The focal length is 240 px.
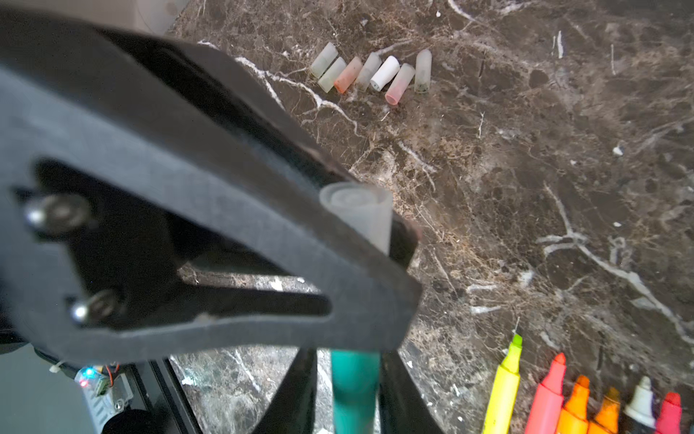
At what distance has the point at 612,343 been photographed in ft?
0.591

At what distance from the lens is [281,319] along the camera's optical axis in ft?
0.163

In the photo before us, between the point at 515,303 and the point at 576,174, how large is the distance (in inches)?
4.45

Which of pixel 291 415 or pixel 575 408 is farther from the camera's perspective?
pixel 575 408

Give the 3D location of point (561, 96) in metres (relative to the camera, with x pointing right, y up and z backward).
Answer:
(0.192, 0.099, -0.216)

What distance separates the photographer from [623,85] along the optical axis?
204mm

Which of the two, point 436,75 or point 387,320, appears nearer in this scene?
point 387,320

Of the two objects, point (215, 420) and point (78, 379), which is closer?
point (215, 420)

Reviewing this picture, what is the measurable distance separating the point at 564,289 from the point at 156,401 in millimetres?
434

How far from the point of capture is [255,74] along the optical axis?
12.76 inches

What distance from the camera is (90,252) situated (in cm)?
4.5

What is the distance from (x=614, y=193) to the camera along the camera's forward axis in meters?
0.194

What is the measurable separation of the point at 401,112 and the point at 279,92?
15.9 cm

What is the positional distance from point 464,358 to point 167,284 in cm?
22.5

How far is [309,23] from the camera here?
31.1cm

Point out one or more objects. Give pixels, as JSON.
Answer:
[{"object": "green pen", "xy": [355, 390]}]

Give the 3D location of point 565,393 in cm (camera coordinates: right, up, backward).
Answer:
(16.6, -12.5, -18.3)

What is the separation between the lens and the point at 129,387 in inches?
11.72
